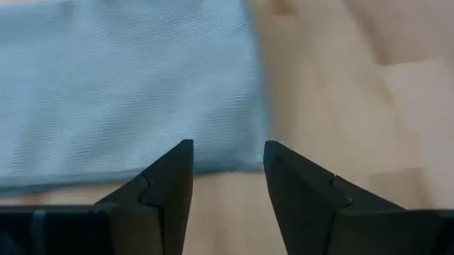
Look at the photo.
the cloth at x=91, y=76 camera distance (cm) = 18.4
the cloth at x=91, y=76 lateral offset from jaws (cm; positive means right) = -9.1
Tool tip up/down in camera frame to the cloth at x=91, y=76 = up
